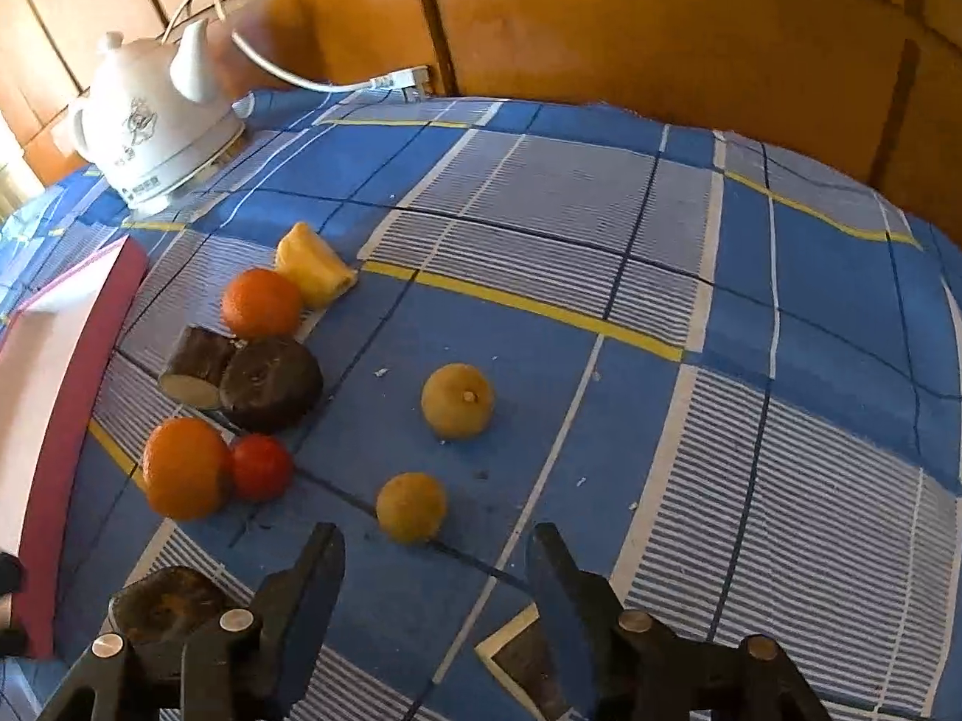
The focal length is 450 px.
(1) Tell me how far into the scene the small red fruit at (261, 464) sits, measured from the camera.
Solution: 16.0 centimetres
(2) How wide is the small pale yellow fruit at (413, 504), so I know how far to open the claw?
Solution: 2.3 centimetres
